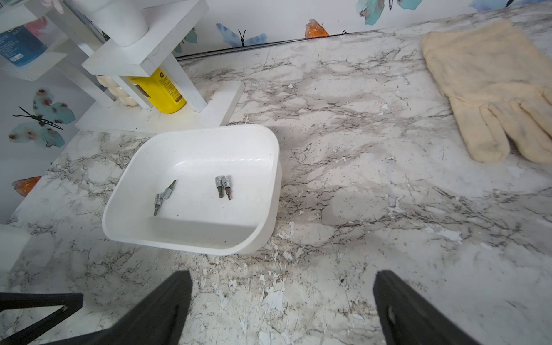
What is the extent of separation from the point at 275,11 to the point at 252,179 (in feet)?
1.28

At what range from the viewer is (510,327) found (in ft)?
0.56

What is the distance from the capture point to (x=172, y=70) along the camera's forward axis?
332mm

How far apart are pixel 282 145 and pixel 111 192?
1.136 ft

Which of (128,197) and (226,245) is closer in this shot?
(226,245)

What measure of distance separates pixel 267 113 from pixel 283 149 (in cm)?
9.1

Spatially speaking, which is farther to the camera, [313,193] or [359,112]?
[359,112]

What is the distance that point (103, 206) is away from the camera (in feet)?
1.23

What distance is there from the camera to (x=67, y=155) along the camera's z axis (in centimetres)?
49.4

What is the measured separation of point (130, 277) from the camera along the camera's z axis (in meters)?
0.29

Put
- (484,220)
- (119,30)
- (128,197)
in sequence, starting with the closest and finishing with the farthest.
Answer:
(484,220)
(119,30)
(128,197)

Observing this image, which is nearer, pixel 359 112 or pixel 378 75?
pixel 359 112

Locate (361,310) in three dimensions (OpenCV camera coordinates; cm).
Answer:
(8.8, 13.1, 20.2)

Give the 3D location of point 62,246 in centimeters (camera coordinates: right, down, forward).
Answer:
(-38.0, 12.3, 35.5)

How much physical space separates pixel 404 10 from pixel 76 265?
0.74 m

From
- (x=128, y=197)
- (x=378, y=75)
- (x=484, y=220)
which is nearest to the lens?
(x=484, y=220)

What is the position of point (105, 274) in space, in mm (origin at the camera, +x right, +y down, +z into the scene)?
(-261, 146, 304)

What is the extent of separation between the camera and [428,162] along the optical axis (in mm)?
253

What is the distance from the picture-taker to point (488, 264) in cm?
19.2

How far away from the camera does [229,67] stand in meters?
0.49

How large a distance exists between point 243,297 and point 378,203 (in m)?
0.20

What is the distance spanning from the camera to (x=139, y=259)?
0.30m

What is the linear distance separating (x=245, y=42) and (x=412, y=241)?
56.1cm
